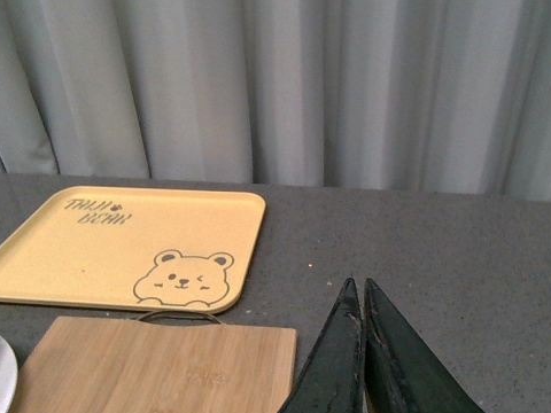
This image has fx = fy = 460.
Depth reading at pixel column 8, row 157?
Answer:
74.4 cm.
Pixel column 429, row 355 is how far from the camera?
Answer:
7.5 cm.
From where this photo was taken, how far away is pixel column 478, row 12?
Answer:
54.7 cm.
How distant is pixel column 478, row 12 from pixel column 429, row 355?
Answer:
59.0 cm.
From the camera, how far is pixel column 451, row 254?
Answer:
54.8 cm.
